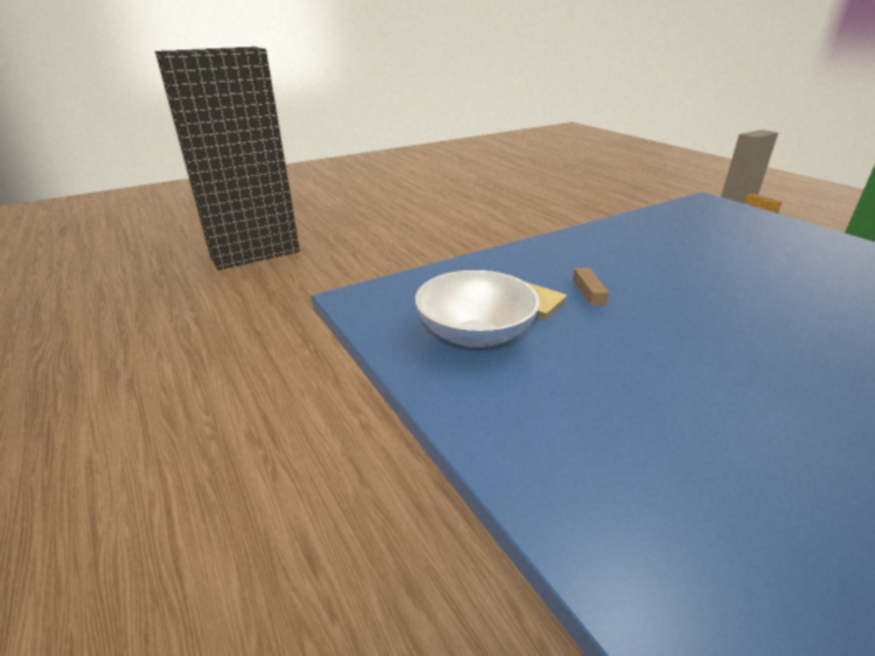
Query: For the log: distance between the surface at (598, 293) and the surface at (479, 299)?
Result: around 7.4 inches
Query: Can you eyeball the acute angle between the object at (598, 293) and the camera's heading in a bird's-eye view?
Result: around 5°
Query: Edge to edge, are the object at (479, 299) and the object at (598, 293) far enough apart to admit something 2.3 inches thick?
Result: yes
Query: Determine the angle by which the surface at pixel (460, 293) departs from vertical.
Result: around 39°
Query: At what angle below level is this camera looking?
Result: around 32°
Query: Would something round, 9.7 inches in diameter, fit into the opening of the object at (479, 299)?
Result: no
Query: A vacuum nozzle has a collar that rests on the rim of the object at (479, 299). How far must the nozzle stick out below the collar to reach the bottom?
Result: around 2.3 inches
